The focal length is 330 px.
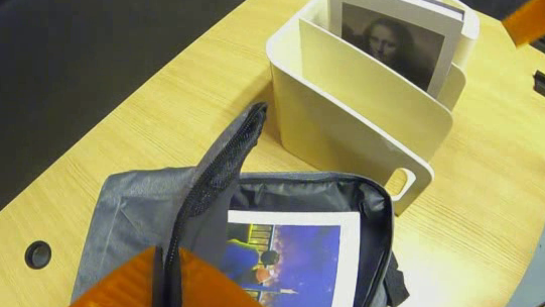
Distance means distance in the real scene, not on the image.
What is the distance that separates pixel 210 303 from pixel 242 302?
0.011m

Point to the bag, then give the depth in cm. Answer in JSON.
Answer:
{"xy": [297, 268], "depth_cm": 35.9}

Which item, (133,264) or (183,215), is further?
(183,215)

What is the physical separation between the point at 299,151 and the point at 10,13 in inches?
17.73

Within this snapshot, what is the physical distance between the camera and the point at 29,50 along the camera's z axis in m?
0.311

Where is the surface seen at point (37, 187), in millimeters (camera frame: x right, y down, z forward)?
(-405, 80, 456)

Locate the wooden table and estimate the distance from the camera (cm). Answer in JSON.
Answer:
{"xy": [161, 116], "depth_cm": 54.2}

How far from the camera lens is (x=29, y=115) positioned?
0.373 metres

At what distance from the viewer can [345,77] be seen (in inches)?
15.90

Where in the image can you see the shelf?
[353, 106]

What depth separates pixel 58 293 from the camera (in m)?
0.366

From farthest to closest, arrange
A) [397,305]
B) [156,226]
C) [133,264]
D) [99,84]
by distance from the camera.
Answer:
[99,84]
[156,226]
[397,305]
[133,264]

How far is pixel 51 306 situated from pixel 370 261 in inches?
17.65

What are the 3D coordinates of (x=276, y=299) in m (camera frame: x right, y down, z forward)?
(0.018, 0.187, 0.338)

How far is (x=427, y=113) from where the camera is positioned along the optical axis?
36.2 cm

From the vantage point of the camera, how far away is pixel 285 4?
713mm

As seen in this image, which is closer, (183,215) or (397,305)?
(183,215)

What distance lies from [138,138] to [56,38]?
9.47 inches

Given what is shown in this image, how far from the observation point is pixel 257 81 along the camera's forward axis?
583 mm

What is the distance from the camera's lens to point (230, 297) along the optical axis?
105 mm
